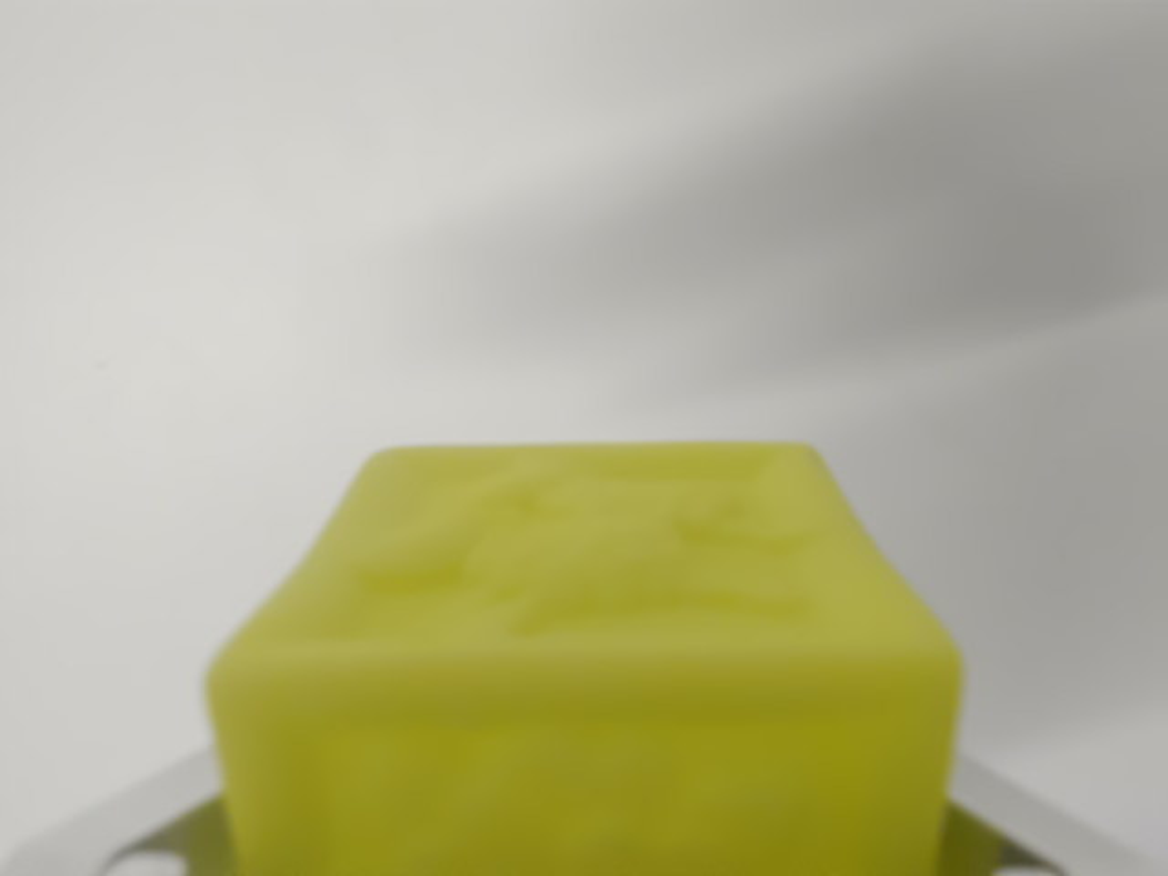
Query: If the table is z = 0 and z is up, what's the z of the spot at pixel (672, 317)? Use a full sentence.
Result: The spot at pixel (672, 317) is 0.0 in above the table.
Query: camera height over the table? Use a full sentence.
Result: The lens's height over the table is 11.2 in.
